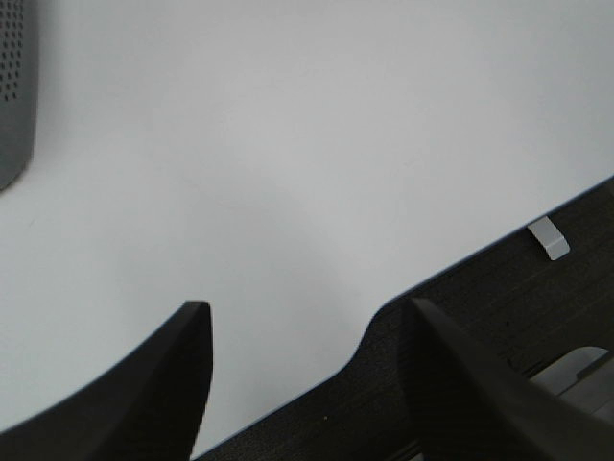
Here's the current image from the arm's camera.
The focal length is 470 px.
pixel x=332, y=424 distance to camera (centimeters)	101.5
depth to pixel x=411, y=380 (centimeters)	11.2
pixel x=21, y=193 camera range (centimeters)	36.7
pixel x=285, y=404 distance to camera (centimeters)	31.2
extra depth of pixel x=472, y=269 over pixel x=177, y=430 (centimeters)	106.0
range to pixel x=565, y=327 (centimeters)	111.1
